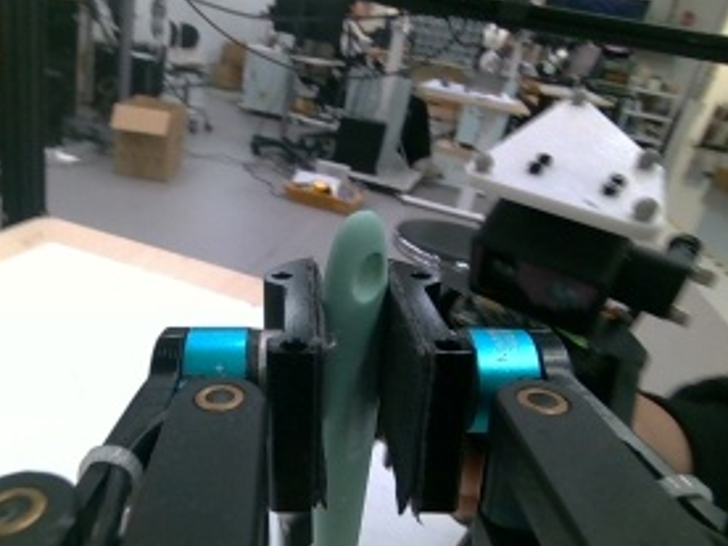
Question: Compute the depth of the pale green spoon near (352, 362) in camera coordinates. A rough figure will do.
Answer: 10 centimetres

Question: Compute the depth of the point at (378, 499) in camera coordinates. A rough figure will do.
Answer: 38 centimetres

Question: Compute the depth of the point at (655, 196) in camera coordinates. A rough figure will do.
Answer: 17 centimetres

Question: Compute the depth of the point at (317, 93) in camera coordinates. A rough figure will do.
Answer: 378 centimetres

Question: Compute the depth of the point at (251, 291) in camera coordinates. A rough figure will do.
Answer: 61 centimetres

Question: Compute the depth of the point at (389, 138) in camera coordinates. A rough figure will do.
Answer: 360 centimetres

